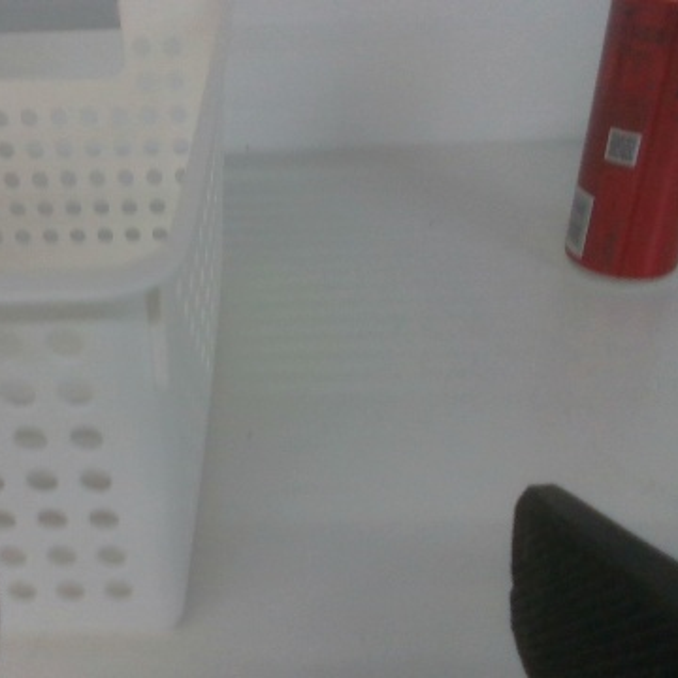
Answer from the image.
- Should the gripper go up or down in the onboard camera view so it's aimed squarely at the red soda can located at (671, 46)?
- Up.
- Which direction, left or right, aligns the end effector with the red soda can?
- Right.
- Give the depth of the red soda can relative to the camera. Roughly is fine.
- About 365 mm.
